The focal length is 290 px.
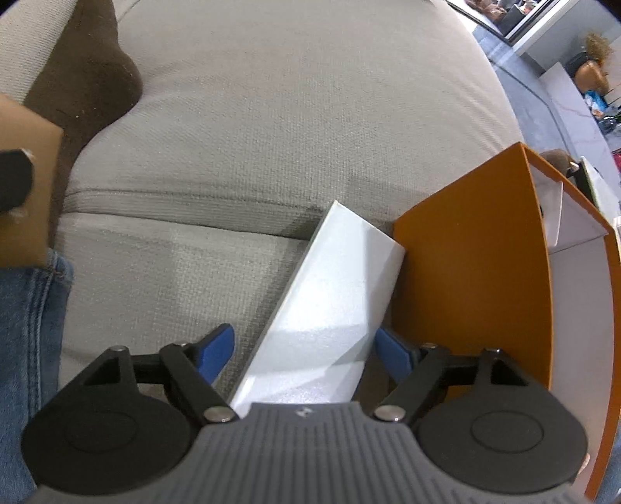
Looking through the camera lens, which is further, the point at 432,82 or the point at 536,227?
the point at 432,82

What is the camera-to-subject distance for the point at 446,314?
0.482 ft

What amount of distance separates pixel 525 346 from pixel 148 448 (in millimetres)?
131

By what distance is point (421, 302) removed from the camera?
170mm

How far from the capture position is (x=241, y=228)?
0.192 m

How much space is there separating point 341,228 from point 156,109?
7.06 inches

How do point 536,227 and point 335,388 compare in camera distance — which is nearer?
point 536,227

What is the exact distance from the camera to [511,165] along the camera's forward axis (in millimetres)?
106

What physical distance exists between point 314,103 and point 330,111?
0.016 metres

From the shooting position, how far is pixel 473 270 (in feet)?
0.428

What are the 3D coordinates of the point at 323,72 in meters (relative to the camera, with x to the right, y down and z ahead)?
(0.017, -0.190, 0.244)

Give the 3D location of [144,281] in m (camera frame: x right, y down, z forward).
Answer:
(-0.103, 0.011, 0.164)

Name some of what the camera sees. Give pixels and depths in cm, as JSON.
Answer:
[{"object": "orange box", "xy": [473, 271], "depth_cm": 13.0}, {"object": "long white box", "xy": [330, 310], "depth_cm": 16.3}]

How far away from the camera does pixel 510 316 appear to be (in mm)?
103

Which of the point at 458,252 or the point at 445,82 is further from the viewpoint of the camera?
the point at 445,82

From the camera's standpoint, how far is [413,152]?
0.251 m

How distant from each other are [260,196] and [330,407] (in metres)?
0.165

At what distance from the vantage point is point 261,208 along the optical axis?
7.77 inches
